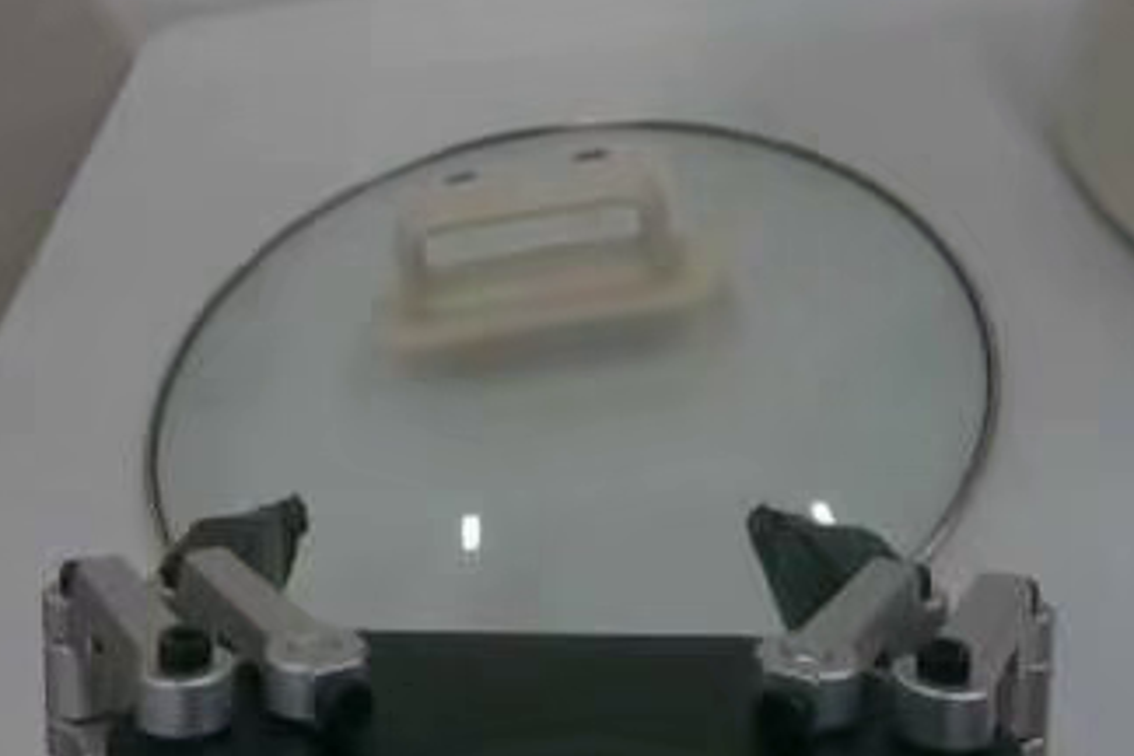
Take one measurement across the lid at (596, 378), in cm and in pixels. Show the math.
Physical span ≈ 28.1 cm
Edges: (166, 378), (995, 378)
Span in the image = 995 - 166 = 829 px
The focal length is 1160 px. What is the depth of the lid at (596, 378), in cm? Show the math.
Depth = focal length × physical span / span in the image = 1160 × 28.1 / 829 = 39.3 cm
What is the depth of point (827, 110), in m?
0.488
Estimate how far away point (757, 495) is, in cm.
33.1
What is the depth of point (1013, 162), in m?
0.434
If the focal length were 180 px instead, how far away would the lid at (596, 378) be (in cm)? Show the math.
Depth = focal length × physical span / span in the image = 180 × 28.1 / 829 = 6.1 cm
